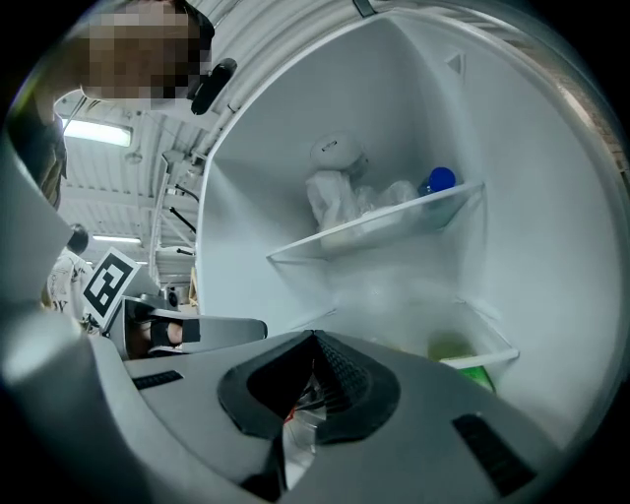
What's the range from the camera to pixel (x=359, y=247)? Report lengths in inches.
17.6 inches.
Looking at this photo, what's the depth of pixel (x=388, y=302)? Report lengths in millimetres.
427 millimetres.
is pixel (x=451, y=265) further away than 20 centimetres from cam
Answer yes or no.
Yes.
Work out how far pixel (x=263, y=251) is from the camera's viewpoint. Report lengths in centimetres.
34.2 centimetres.
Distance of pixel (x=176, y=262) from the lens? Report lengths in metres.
0.937 metres.
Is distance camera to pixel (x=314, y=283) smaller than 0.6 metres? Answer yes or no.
Yes.
